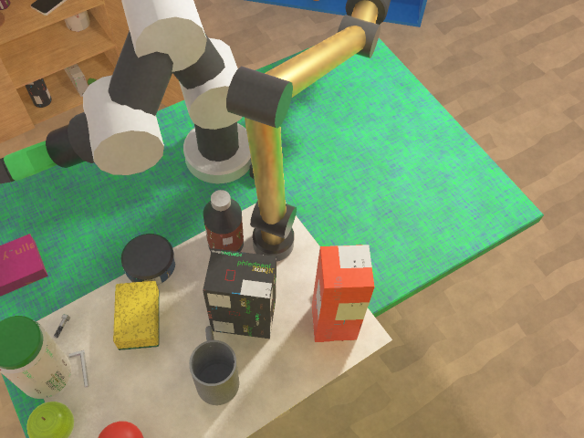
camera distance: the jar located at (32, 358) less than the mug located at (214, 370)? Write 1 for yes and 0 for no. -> 1
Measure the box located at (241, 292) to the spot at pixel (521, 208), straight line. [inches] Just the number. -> 22.4
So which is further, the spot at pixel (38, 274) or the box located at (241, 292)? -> spot at pixel (38, 274)
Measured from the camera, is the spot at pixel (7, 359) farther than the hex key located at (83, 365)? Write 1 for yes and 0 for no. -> 0
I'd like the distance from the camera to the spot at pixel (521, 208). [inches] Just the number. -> 45.2
